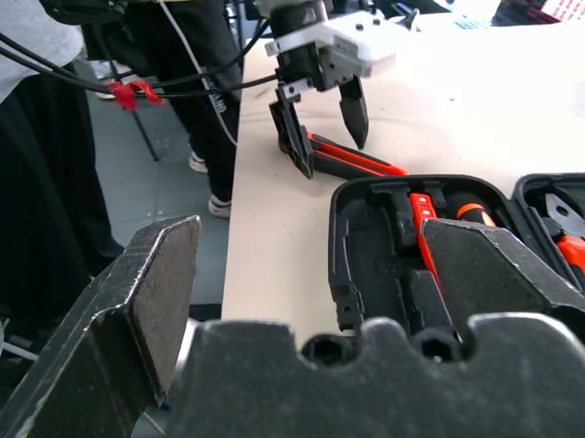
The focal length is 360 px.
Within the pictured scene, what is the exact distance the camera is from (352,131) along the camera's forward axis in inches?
14.37

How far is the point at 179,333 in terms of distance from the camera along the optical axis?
82 millimetres

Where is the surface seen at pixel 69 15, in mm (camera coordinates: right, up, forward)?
(-165, 154, 277)

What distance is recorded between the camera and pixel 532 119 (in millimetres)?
394

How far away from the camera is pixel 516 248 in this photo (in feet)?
0.230

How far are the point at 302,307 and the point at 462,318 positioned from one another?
0.592 feet

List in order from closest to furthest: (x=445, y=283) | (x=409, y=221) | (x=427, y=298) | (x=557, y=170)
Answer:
(x=445, y=283) → (x=427, y=298) → (x=409, y=221) → (x=557, y=170)

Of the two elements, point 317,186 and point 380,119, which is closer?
point 317,186

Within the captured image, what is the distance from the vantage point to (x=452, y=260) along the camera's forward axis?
0.088 meters

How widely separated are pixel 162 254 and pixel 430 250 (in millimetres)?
69

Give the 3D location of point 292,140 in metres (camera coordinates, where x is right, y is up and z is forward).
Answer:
(0.006, 0.070, 0.330)

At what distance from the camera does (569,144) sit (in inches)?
14.22

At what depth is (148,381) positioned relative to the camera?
0.224 ft

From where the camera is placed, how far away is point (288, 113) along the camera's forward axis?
0.314m

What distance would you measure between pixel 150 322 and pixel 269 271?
8.48 inches

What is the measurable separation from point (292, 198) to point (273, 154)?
0.067 m

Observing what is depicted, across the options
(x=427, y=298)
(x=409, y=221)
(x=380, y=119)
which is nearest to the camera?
(x=427, y=298)

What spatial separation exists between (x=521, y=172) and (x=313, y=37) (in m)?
0.229

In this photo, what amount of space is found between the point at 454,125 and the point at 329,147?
156mm

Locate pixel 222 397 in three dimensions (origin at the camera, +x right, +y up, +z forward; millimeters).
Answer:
(-8, -22, 44)

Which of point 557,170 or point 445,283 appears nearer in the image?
point 445,283

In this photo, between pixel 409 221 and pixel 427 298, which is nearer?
pixel 427 298

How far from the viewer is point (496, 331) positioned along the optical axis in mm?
54
